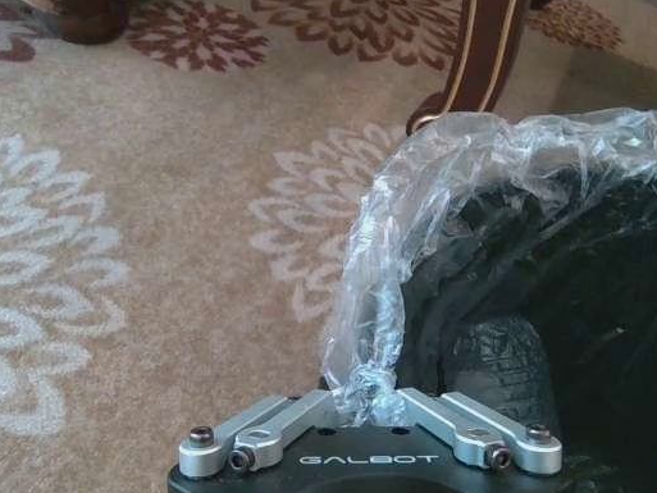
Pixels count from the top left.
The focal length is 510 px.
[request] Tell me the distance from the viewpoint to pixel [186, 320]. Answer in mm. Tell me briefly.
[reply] The depth is 471 millimeters.
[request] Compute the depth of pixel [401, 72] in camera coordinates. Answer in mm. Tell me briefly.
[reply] I'd say 864 millimeters.
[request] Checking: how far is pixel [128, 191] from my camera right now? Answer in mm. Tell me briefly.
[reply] I'd say 564 millimeters.
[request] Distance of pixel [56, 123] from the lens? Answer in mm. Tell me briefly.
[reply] 613 millimeters from the camera.
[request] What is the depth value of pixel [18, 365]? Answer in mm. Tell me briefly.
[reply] About 412 millimeters.
